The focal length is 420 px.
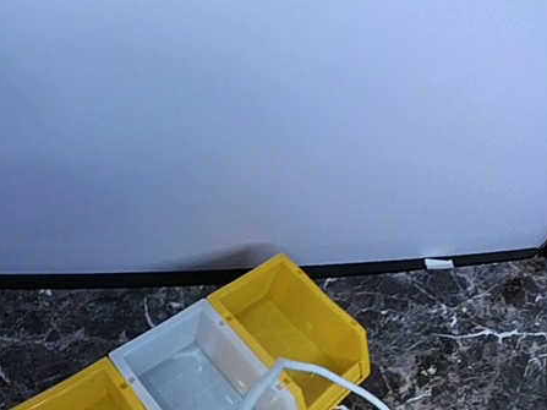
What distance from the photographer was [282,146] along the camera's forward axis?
0.45 m

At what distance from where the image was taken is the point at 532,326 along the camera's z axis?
2.101 feet

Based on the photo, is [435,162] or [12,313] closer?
[12,313]

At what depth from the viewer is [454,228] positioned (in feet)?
2.21

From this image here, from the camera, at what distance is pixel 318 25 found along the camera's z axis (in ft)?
1.19

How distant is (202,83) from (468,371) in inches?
20.71

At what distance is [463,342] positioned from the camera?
580 mm

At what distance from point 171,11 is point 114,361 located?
1.049 ft

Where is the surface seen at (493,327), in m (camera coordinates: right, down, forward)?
(0.371, 0.195, 0.615)

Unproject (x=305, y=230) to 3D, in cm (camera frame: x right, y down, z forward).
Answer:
(4.3, 3.5, 57.0)

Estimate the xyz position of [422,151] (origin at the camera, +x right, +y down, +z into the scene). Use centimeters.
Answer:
(19.3, -7.0, 51.8)

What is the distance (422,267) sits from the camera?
69.6 cm

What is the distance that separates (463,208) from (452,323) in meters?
0.18

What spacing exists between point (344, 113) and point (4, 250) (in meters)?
0.44

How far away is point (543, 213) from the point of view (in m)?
0.74

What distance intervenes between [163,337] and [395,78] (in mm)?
363

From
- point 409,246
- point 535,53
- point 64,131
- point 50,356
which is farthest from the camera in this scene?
point 409,246

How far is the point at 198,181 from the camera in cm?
46.0

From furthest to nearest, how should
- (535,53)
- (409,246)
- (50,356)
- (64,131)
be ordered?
(409,246)
(535,53)
(50,356)
(64,131)

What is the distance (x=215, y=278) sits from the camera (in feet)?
1.88

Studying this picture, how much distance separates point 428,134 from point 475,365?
34.6 centimetres

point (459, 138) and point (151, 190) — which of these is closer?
point (151, 190)
